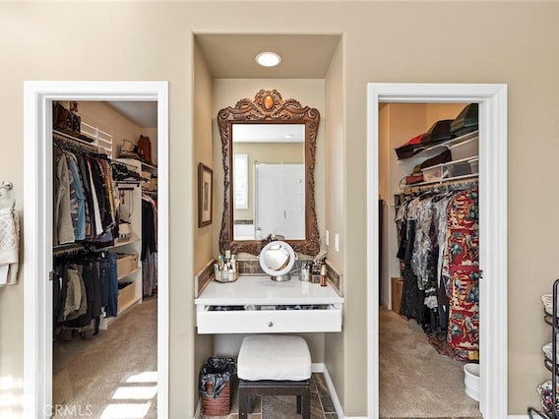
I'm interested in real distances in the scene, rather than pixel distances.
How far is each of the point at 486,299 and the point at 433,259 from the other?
3.62ft

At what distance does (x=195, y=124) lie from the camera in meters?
2.06

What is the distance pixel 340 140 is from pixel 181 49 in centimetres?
107

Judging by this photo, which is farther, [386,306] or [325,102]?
[386,306]

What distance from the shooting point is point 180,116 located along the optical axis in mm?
1980

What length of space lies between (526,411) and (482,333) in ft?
1.57

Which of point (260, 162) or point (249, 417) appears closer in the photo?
point (249, 417)

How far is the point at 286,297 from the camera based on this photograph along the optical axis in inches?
79.3

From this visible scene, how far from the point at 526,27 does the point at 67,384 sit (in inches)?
153

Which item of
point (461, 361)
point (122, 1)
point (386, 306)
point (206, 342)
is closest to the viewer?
point (122, 1)

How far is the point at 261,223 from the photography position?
2748mm

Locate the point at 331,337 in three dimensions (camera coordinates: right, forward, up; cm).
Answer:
(37, 245, -92)

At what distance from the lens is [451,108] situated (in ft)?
12.4

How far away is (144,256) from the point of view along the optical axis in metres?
4.58

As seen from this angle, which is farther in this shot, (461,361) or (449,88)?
(461,361)

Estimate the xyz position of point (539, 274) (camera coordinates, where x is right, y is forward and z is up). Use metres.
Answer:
(1.55, 2.02, -0.39)

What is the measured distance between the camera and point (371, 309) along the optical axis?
1986 millimetres

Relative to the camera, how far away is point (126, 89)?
1.97 meters

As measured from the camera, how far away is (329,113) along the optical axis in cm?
252

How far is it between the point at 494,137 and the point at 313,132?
123 cm

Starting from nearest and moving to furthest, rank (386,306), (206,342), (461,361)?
(206,342) < (461,361) < (386,306)

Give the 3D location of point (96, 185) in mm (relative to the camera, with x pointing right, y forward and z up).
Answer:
(-1635, 3086, 216)

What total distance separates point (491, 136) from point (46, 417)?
312 centimetres
